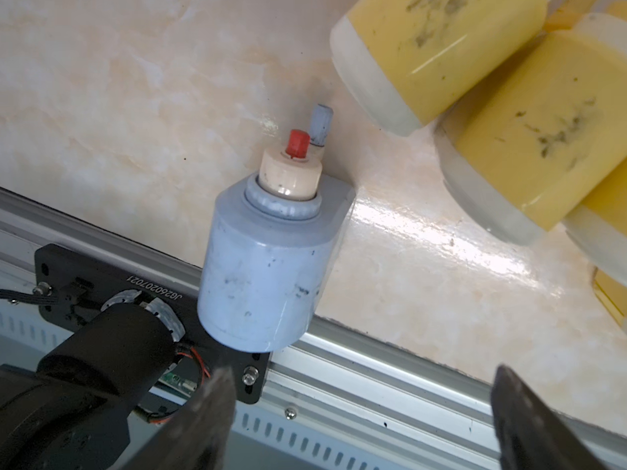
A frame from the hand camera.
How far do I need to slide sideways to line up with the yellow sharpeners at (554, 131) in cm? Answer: right by 5.9 centimetres
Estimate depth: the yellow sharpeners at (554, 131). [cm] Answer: approximately 10.4 centimetres
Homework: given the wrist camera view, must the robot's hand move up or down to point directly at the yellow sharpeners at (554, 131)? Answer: up
